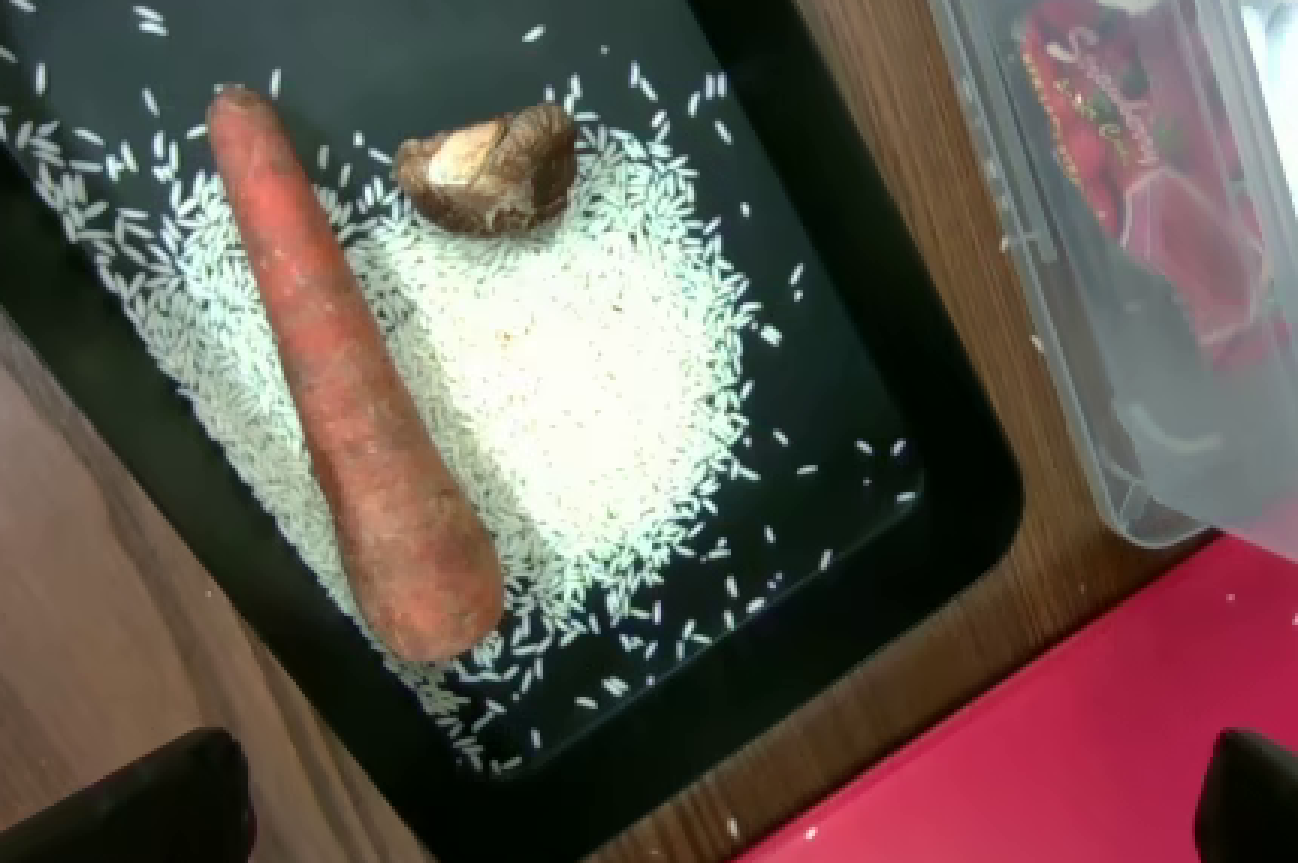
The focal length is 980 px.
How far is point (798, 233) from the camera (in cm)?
28.5
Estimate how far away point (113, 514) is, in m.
0.245
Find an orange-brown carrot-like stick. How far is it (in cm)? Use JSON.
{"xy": [418, 550], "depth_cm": 22.8}
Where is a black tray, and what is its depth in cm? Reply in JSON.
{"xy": [511, 825], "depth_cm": 26.9}
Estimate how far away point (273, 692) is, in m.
0.263
